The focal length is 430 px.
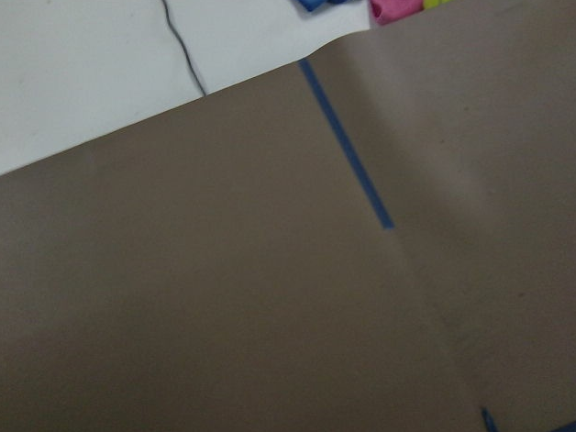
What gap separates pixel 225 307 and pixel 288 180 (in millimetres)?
129

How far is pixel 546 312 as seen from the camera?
1.167 ft

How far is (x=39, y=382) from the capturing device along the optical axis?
0.367m

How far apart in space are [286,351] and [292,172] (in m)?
0.161

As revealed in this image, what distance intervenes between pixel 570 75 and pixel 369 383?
348 mm

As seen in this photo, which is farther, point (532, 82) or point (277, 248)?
point (532, 82)

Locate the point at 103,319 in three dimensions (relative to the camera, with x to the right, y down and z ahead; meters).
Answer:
(-0.163, 0.092, 0.377)

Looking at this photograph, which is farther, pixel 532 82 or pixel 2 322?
pixel 532 82

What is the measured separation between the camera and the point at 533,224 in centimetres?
37.5

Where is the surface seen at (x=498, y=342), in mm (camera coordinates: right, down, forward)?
(174, 105, 352)

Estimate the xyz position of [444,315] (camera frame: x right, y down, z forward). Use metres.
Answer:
(0.132, 0.084, 0.360)

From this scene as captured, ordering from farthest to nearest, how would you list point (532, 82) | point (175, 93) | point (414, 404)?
point (175, 93)
point (532, 82)
point (414, 404)

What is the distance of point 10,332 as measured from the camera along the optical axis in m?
0.378

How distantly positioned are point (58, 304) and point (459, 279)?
35.5cm

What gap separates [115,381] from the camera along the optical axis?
36.4 centimetres

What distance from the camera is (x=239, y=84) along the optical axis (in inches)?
16.87

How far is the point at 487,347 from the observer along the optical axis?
1.153ft

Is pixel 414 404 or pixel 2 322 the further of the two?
pixel 2 322

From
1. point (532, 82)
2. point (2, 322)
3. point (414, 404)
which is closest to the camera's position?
point (414, 404)

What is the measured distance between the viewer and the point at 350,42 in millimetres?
432

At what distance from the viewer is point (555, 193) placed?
380 millimetres

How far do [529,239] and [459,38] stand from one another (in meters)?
0.210

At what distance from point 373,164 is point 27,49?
1.685ft
